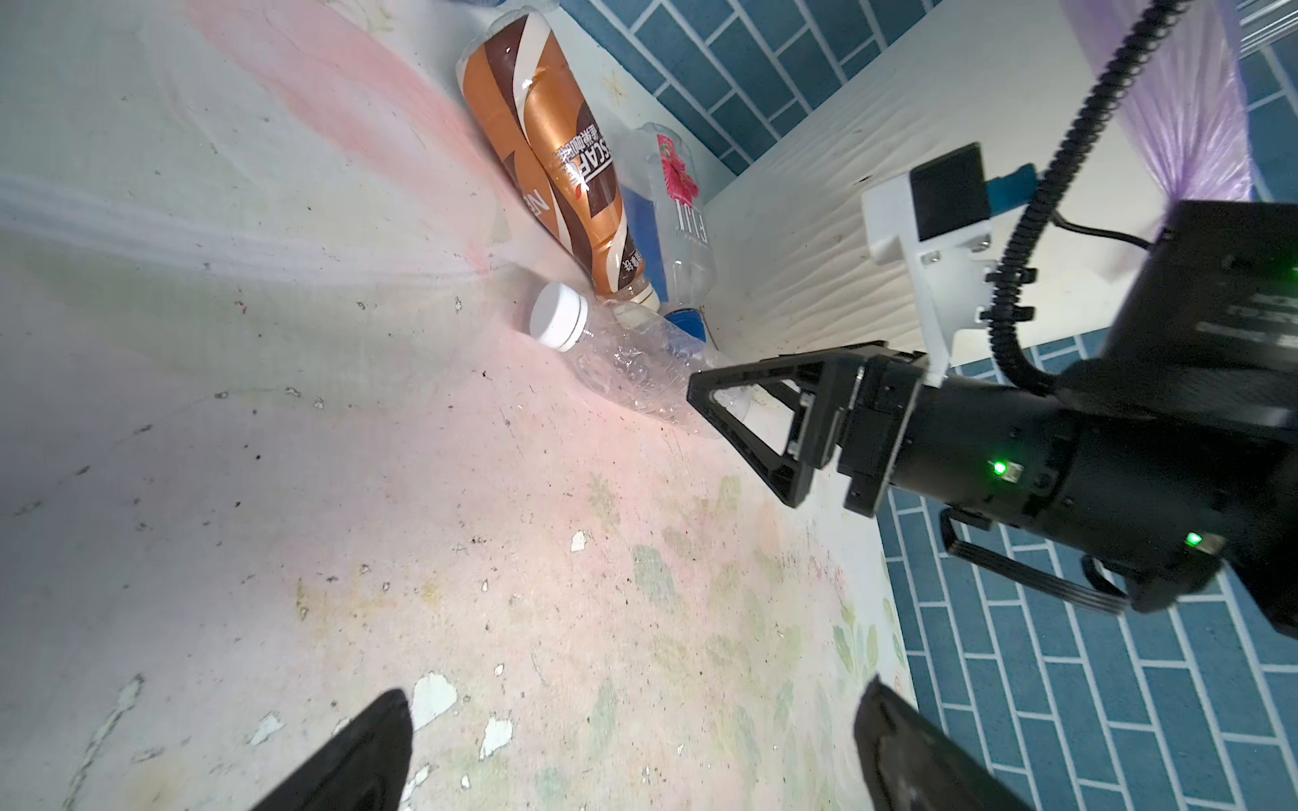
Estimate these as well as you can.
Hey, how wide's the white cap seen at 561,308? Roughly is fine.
3 cm
